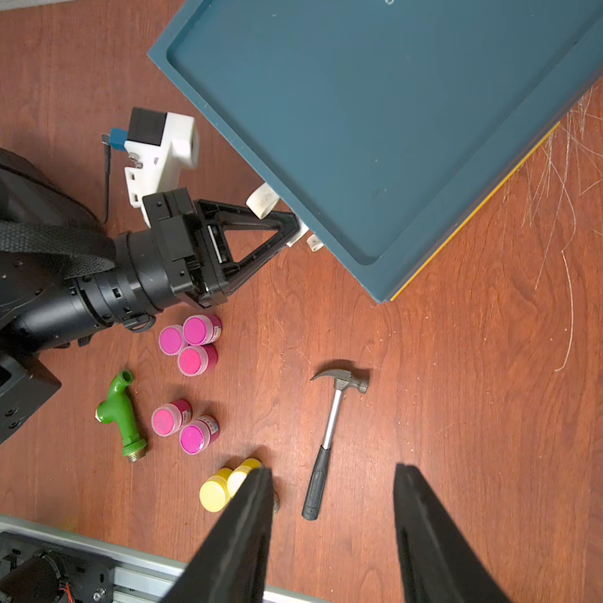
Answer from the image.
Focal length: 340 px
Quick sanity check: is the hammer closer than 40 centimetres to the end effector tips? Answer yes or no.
Yes.
